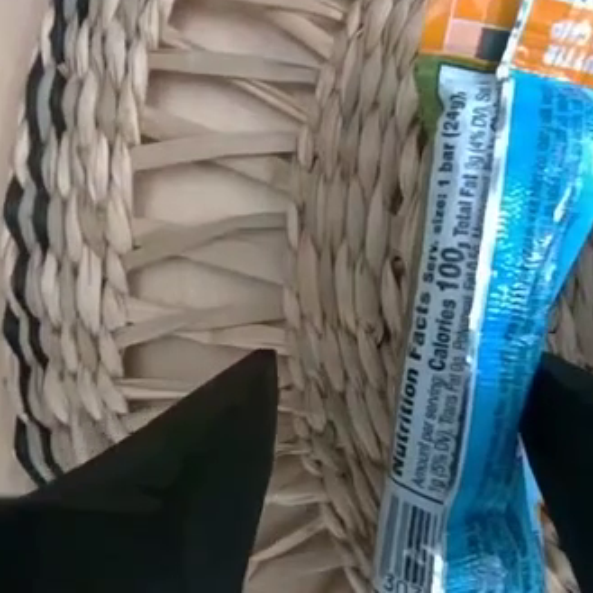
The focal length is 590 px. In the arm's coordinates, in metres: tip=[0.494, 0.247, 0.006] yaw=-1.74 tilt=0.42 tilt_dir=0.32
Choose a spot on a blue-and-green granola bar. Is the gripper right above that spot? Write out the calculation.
Blue-and-green granola bar: pixel (471, 341)
Where the gripper would land: (401, 366)
Offset right in the image: about 0.013 m
Offset up in the image: about 0.006 m
Image right, in the arm's axes = (cos(yaw), sin(yaw)) = (cos(-1.74), sin(-1.74)) = (-0.168, -0.986)
Image up, in the arm's axes = (-sin(yaw), cos(yaw)) = (0.986, -0.168)
Move = offset right * image right + offset up * image up = 0.013 * (-0.168, -0.986) + 0.006 * (0.986, -0.168) = (0.004, -0.014) m
New position = tip + move = (0.494, 0.247) + (0.004, -0.014) = (0.498, 0.233) m
Length of the move = sqrt(0.004^2 + (-0.014)^2) = 0.015 m
Lined up (within 0.02 m)? 0.015 < 0.02, so yes
